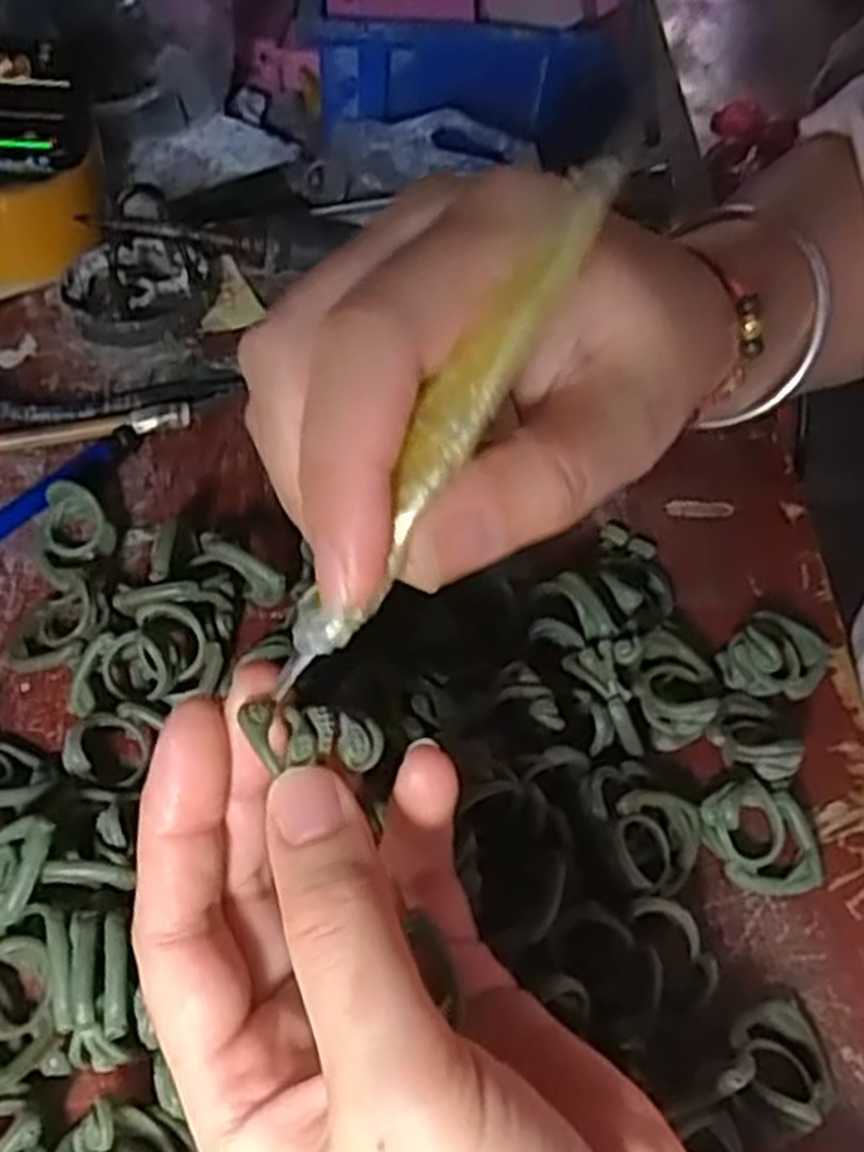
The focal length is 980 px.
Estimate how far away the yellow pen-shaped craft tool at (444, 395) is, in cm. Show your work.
Edge pixels: (615, 144), (281, 700)
Physical size across the view ≈ 11.9 cm
Apparent size = √((615 - 281)² + (700 - 144)²) = 649 px
Depth = focal length · physical size / apparent size = 980 · 11.9 / 649 = 18.0 cm
